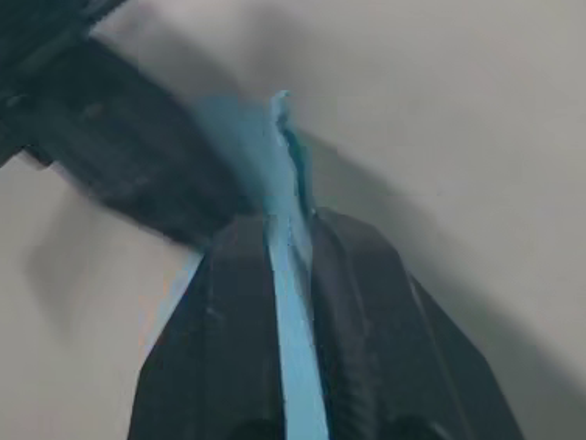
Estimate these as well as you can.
### Estimate the true distance between the point at (5, 33) and the point at (390, 266).
Options: 0.123 m | 0.263 m
0.123 m

### i need the depth for the point at (392, 125)
Options: 0.091 m | 0.167 m
0.167 m

### Tell me how far into the scene the point at (98, 92) sits, measured from the camera.
Options: 0.232 m | 0.159 m
0.159 m

### Farther one, the point at (272, 47) or the point at (397, 216)?
Options: the point at (397, 216) | the point at (272, 47)
the point at (272, 47)

